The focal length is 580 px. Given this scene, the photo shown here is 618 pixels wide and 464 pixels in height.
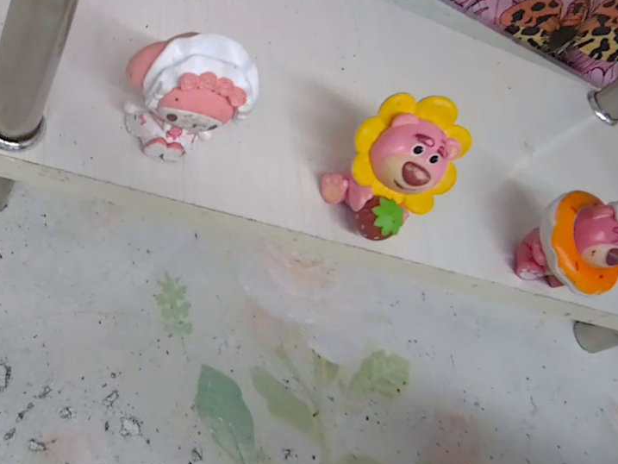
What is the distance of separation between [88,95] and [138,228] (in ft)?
0.285

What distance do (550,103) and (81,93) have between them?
383mm

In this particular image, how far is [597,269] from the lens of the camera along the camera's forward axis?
1.241 ft

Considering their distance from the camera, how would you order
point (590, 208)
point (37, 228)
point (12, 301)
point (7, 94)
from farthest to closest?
point (590, 208), point (37, 228), point (12, 301), point (7, 94)

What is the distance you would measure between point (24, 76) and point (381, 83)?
0.833 feet

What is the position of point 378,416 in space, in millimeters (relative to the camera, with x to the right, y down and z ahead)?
(36, 103, 376)

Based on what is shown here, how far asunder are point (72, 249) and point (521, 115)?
0.341m

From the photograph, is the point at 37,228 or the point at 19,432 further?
the point at 37,228

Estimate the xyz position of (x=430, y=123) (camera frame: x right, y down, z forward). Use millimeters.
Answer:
(52, -48, 309)

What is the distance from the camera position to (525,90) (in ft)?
1.656

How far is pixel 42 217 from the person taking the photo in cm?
28.9

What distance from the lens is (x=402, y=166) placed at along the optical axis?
0.993ft

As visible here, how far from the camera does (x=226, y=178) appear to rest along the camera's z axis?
0.291m

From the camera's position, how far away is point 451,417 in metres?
0.412

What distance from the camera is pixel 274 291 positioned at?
0.366 m

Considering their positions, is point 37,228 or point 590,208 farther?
point 590,208

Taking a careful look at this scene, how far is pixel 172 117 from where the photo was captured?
0.795ft

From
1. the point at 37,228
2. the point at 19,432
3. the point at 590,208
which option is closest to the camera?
the point at 19,432

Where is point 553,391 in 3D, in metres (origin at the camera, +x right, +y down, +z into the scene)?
(0.162, 0.106, 0.485)

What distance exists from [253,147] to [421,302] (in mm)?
186

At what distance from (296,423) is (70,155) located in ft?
0.619

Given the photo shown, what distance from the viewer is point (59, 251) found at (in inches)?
11.31
